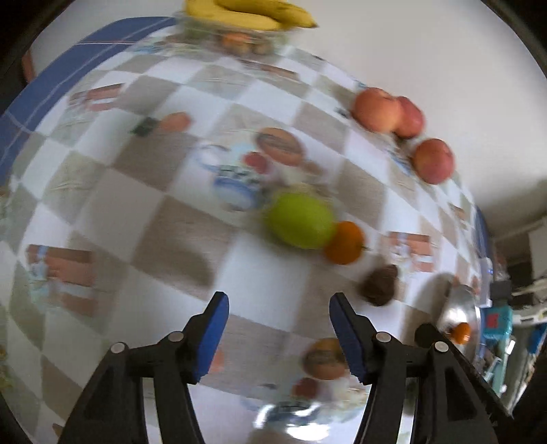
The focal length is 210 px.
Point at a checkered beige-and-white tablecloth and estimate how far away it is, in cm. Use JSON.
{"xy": [164, 218], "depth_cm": 13.9}
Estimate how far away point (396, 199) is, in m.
0.221
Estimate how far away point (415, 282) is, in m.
0.211
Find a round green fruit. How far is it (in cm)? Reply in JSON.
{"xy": [301, 220], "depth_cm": 14.2}
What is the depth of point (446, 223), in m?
0.263
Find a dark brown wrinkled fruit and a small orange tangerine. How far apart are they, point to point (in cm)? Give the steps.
Dark brown wrinkled fruit: pixel (379, 285), depth ≈ 15.8 cm
Small orange tangerine: pixel (343, 242), depth ≈ 15.3 cm
Difference across the image ≈ 5.1 cm
Depth difference = 15.8 - 15.3 = 0.5 cm
Distance = √(difference across the image² + depth difference²) = √(5.1² + 0.5²) = 5.1 cm
